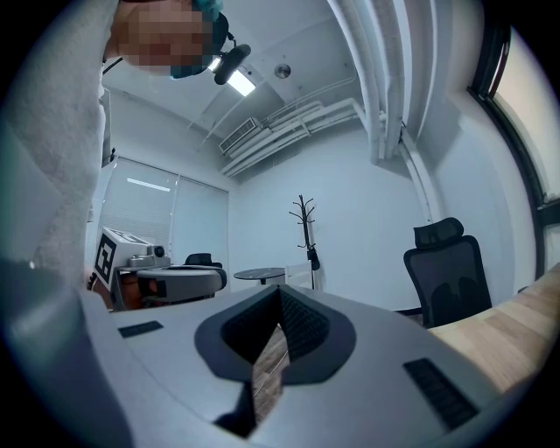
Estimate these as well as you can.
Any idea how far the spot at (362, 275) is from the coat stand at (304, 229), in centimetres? 94.6 centimetres.
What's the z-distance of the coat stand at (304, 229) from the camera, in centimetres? 176.2 centimetres.
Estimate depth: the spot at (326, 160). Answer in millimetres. 1879 millimetres.
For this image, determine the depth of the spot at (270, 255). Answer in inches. 86.5 inches.
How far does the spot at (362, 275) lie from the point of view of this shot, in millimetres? 1394 millimetres.
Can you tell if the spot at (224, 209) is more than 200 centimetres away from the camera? Yes.
